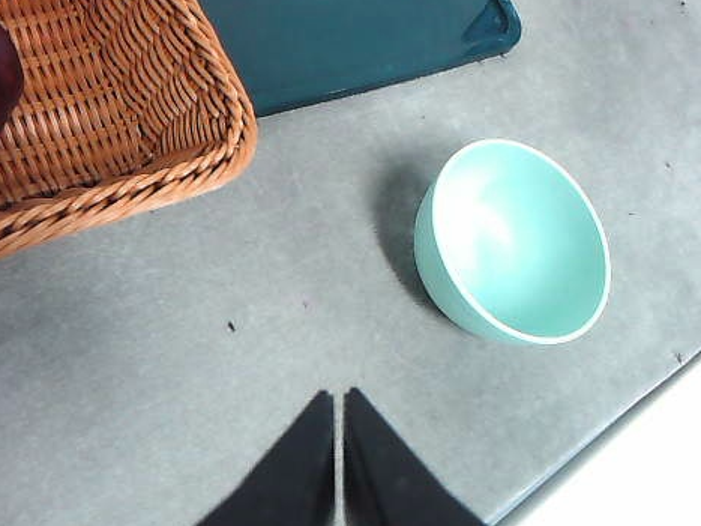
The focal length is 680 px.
[request] From where the camera sits, does pixel 204,432 lie nearer than pixel 565,292? Reply YES or NO.
[reply] YES
[request] depth from camera for pixel 529,72
Report lengths in millimeters.
[reply] Approx. 512 mm
[request] What distance is the wicker basket located at 134,142 from the camera at? Report lengths in millimeters.
[reply] Approx. 345 mm
